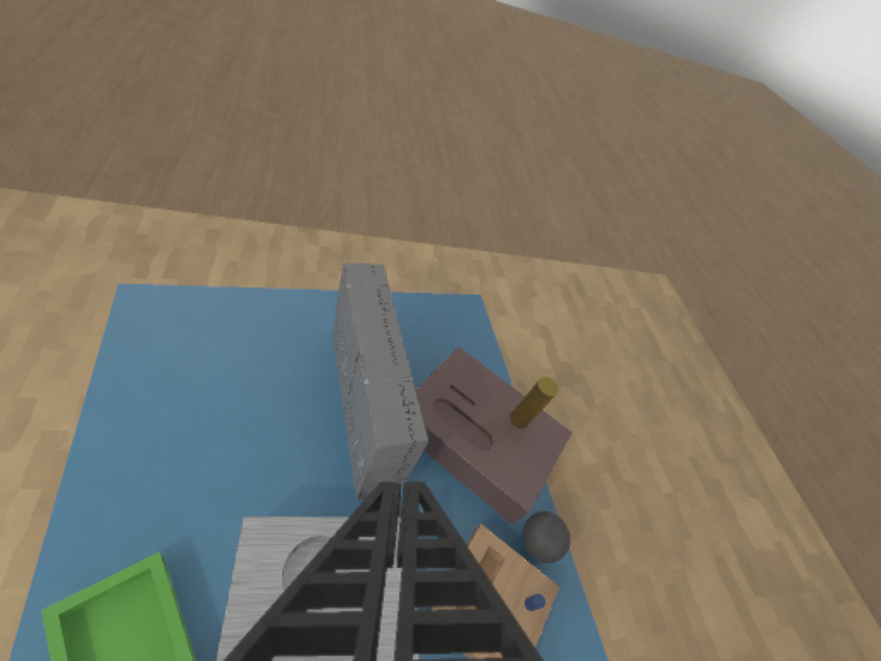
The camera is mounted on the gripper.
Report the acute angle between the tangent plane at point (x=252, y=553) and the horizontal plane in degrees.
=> 0°.
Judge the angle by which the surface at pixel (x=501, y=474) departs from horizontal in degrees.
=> 1°.
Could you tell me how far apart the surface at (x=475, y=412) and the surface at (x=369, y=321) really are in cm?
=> 12 cm.
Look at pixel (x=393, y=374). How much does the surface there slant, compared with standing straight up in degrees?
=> 90°.
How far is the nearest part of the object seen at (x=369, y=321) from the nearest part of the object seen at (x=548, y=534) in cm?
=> 10 cm.
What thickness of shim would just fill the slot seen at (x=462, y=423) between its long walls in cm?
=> 2 cm.
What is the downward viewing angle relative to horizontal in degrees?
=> 48°.
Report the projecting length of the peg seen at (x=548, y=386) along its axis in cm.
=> 6 cm.
